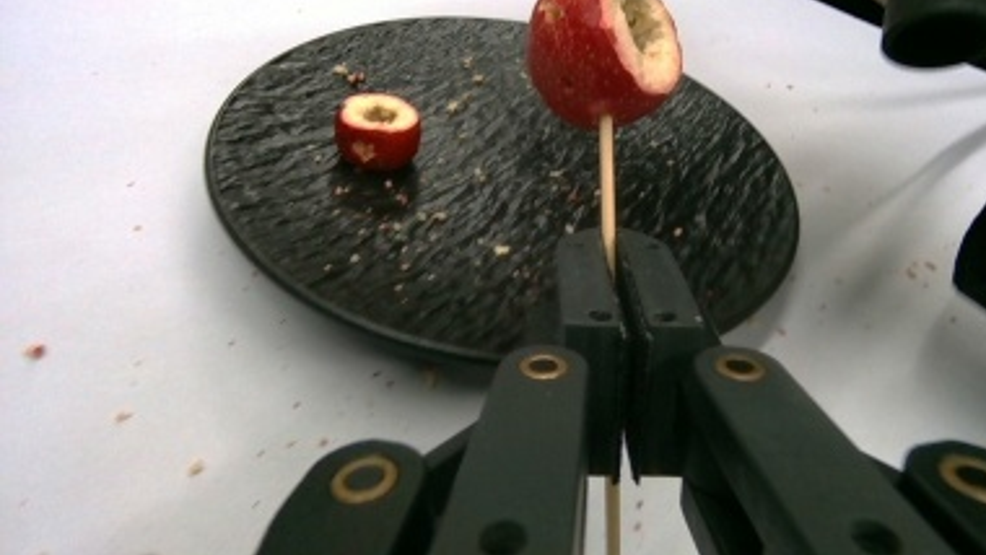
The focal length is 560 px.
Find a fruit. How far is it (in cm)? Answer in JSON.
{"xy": [377, 115], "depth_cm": 20.1}
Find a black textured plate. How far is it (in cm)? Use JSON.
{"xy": [411, 250], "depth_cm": 17.1}
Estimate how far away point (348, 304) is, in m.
0.139
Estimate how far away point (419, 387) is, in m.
0.151
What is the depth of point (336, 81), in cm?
22.8
